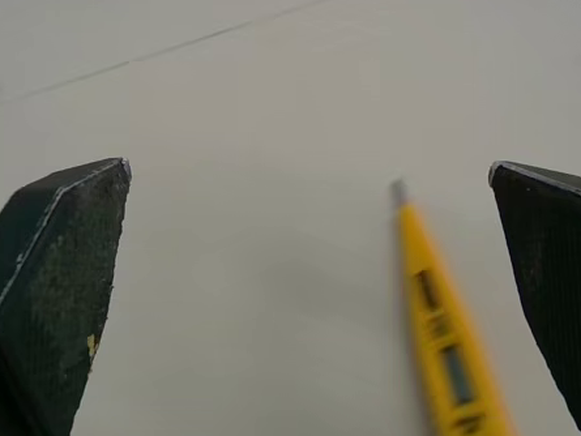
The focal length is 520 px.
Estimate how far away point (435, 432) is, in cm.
15.0
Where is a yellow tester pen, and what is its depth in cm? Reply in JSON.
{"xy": [469, 417], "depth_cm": 14.6}
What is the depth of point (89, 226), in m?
0.078
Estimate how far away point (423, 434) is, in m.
0.150
